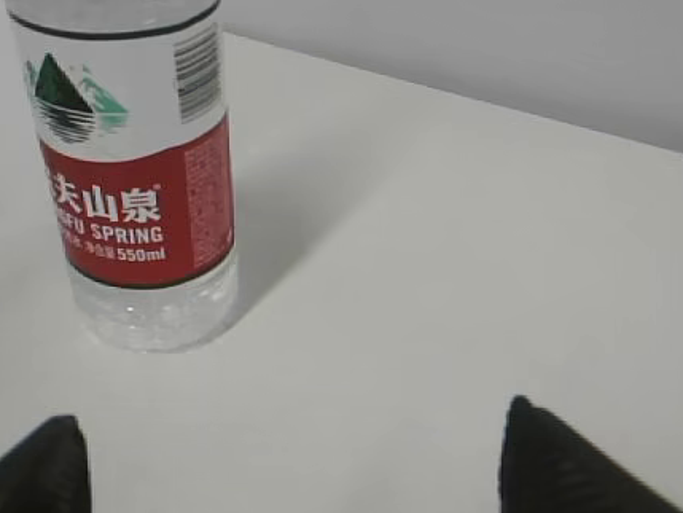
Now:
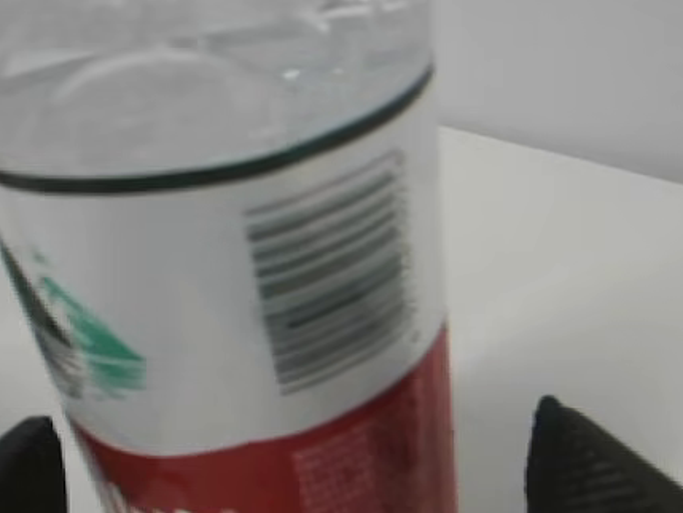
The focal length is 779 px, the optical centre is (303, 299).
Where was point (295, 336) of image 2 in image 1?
[187, 97]
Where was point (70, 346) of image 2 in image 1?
[91, 111]
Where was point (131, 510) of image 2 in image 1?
[105, 197]
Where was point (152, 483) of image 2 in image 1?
[122, 176]
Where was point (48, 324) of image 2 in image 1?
[79, 102]
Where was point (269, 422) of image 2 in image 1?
[175, 138]
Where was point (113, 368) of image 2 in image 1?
[113, 118]
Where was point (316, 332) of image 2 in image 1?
[193, 98]
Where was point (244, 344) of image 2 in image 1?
[167, 102]
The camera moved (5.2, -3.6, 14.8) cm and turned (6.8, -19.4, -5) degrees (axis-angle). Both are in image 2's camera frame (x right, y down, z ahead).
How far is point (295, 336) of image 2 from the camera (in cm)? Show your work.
Match in image 1: (187, 97)
Lens distortion: small
With the camera's turn undone = (187, 97) rotated by (-6.8, 19.4, 5) degrees = (467, 195)
Shift in x = 467 - 295 = 172 px
Pixels from centre = 467 - 303 = 164 px
Depth = (focal length · move right - pixels from centre · move ahead) / shift = (779 · 5.2 - 164 · 14.8) / 172 = (4050.8 - 2427.2) / 172 = 1623.6 / 172 = 9.4 cm
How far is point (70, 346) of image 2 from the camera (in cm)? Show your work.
Match in image 1: (91, 111)
Lens distortion: small
With the camera's turn undone = (91, 111) rotated by (-6.8, 19.4, 5) degrees = (374, 206)
Shift in x = 374 - 70 = 304 px
Pixels from centre = 374 - 303 = 71 px
Depth = (focal length · move right - pixels from centre · move ahead) / shift = (779 · 5.2 - 71 · 14.8) / 304 = (4050.8 - 1050.8) / 304 = 3000 / 304 = 9.9 cm
